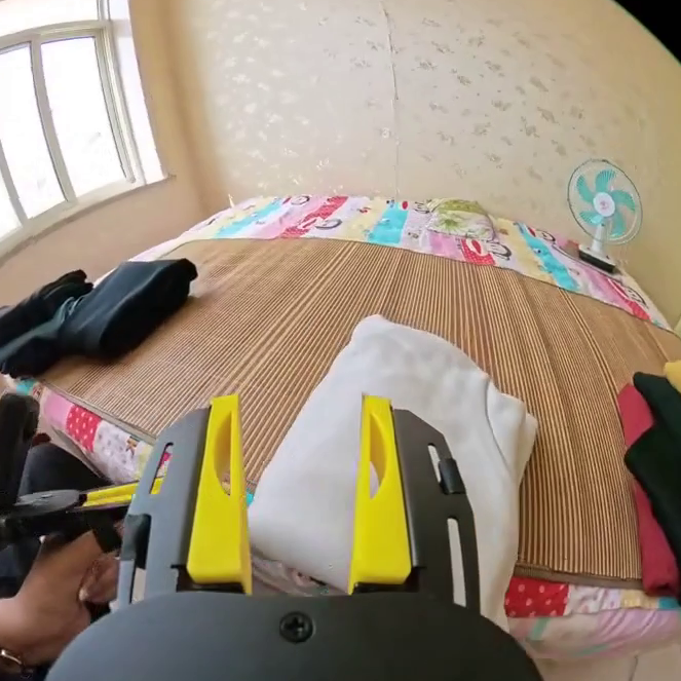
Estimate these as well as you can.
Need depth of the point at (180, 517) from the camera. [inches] 2.2
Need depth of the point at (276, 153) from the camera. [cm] 166.1
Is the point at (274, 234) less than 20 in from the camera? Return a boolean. False
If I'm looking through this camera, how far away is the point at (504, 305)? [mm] 682
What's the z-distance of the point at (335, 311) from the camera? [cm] 62.6
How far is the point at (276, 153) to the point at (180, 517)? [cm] 206.8
